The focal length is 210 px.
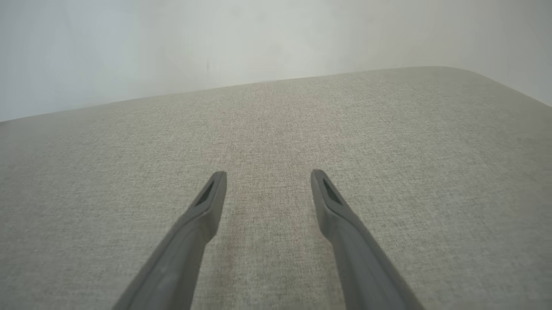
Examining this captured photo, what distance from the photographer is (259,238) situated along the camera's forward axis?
4.83 inches

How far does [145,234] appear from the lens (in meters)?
0.130

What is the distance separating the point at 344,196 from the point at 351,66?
17.31 inches

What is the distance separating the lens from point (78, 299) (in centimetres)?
10.6

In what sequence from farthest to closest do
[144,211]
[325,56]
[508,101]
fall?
1. [325,56]
2. [508,101]
3. [144,211]

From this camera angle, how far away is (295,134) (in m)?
0.196

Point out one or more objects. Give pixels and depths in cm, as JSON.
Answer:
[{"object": "pale wall", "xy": [215, 43], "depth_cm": 45.0}]

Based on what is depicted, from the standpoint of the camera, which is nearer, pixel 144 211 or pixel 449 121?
pixel 144 211

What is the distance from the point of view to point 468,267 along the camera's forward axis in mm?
101

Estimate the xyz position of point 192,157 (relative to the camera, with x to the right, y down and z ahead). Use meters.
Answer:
(-0.071, 0.003, 0.183)

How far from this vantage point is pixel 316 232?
0.401 feet

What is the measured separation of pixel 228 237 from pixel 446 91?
0.298m

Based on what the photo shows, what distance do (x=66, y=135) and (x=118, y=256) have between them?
0.214 meters

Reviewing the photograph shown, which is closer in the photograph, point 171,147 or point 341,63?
point 171,147

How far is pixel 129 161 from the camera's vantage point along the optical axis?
7.30 inches

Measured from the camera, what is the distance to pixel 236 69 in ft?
1.591

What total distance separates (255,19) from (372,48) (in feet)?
0.862

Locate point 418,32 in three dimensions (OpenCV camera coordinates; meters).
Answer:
(0.312, -0.266, 0.445)
